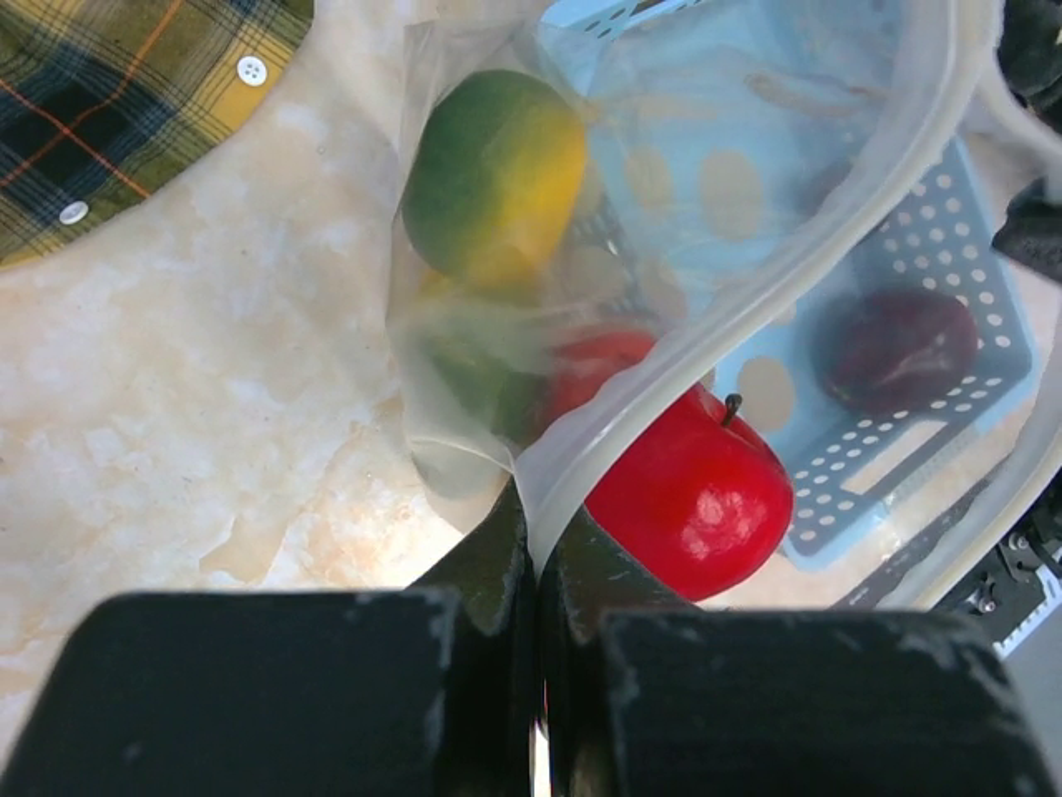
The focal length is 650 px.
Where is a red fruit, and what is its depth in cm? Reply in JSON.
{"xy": [898, 347], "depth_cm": 37.3}
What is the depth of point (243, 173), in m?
0.31
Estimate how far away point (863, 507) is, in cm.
34.4
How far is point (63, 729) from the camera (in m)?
0.03
